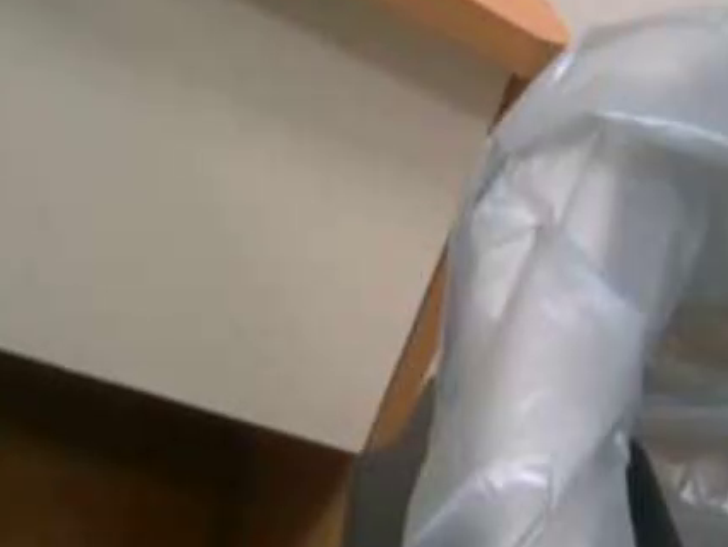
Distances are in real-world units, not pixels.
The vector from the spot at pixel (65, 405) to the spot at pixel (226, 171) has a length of 36 cm.
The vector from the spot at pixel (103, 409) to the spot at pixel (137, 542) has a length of 10 cm.
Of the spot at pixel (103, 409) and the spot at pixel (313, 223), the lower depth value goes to the spot at pixel (313, 223).
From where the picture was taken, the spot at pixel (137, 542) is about 57 cm away.
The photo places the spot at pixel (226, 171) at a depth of 32 cm.
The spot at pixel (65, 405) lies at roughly 62 cm from the camera.
